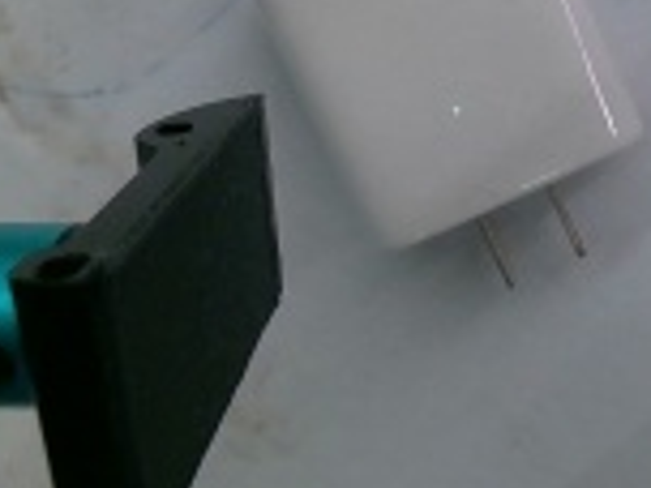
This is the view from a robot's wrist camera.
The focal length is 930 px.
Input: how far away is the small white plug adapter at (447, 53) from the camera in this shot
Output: approx. 14.5 cm
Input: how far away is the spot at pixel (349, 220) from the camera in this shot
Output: approx. 17.3 cm
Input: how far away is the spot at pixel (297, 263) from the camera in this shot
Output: approx. 17.6 cm
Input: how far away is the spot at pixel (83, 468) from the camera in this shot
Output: approx. 8.2 cm
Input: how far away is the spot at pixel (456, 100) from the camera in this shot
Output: approx. 14.6 cm
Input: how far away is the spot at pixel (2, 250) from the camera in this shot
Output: approx. 8.8 cm
